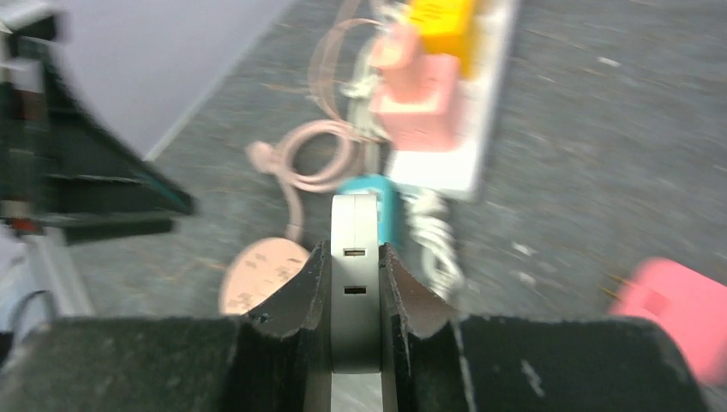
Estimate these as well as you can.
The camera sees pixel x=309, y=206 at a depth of 404 mm.
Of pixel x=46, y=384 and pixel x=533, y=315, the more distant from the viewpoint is pixel x=533, y=315.
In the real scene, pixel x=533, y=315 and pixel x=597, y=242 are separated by 76 mm, point to point.
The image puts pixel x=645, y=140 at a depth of 304 mm.
